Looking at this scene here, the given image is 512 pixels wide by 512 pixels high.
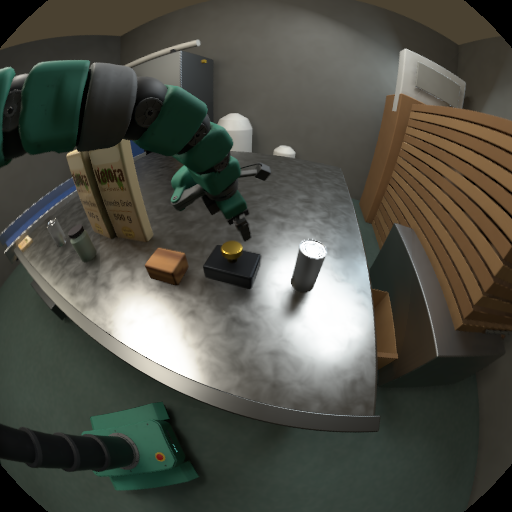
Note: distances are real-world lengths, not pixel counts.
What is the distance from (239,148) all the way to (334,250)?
2.35m

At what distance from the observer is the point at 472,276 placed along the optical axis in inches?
22.41

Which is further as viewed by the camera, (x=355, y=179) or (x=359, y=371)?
(x=355, y=179)

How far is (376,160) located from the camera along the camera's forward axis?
2.03 m

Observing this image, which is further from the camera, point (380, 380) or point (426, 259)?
point (426, 259)

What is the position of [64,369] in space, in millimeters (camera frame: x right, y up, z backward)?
(-1406, -833, -792)

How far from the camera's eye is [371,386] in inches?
12.88

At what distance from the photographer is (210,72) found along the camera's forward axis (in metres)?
1.93

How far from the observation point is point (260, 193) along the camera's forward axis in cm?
95.1

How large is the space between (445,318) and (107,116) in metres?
1.33

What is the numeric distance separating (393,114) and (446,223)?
1.51 metres

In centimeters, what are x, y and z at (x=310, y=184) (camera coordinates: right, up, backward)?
(32.0, 41.9, -108.5)

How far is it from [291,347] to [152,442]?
32.49 inches

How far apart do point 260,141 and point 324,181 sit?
6.489 ft

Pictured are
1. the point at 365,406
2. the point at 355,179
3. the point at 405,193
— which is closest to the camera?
the point at 365,406

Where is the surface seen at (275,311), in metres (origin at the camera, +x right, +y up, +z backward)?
(0.048, -0.138, -0.479)

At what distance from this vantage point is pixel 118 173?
1.510ft

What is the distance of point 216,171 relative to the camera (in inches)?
10.99

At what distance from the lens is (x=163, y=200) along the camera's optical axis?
0.89 metres

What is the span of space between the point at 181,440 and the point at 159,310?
0.89 meters

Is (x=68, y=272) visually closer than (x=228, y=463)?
Yes

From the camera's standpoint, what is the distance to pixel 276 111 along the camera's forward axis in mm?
2269

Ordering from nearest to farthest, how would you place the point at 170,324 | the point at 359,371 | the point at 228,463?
the point at 359,371 → the point at 170,324 → the point at 228,463
